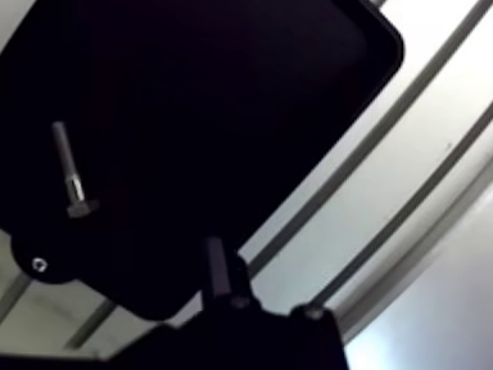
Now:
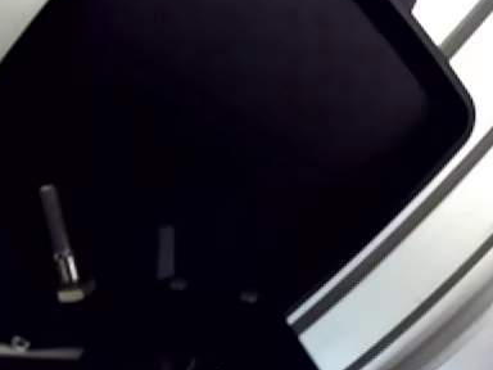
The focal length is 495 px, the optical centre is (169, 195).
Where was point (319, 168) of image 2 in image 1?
[275, 98]
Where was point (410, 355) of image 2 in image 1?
[386, 273]
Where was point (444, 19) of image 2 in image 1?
out of view
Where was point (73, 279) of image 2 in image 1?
[80, 198]
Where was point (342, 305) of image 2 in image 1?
[314, 221]
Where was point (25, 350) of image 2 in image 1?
[43, 271]
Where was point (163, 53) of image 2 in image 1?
[141, 14]
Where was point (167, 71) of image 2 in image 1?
[145, 27]
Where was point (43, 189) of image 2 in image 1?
[54, 125]
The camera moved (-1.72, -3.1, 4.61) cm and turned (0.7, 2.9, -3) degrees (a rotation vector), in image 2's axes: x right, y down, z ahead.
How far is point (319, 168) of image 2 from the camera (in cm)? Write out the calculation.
Match in image 1: (275, 98)
Lens distortion: too large to triangulate
Depth ≈ 18.8 cm
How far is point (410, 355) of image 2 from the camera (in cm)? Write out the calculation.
Match in image 1: (386, 273)
Lens distortion: too large to triangulate
Depth ≈ 24.2 cm
